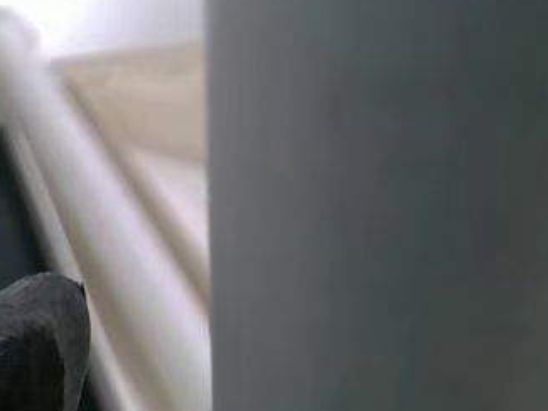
Depth reading at the leg at (467, 221)?
A: 4.5 cm
B: 21.1 cm
C: 45.3 cm
D: 9.8 cm
-> A
Where along the depth axis is pixel (41, 369), counting from the camera?
A: 13.7 cm
B: 7.5 cm
-> B
What is the depth value of pixel (437, 277)?
A: 9.1 cm
B: 4.8 cm
C: 17.5 cm
D: 33.7 cm
-> B
Which has more distance from the camera: pixel (58, 400) or pixel (402, 32)?
A: pixel (58, 400)
B: pixel (402, 32)
-> A
Tell me how far into the scene pixel (258, 37) sits, measured from the camera.
A: 11.4 cm
B: 5.5 cm
-> B
How far does the camera sit from pixel (483, 117)?
A: 4.3 cm
B: 8.6 cm
-> A
the depth at pixel (368, 128)?
A: 1.4 cm
B: 2.6 cm
C: 4.6 cm
-> C
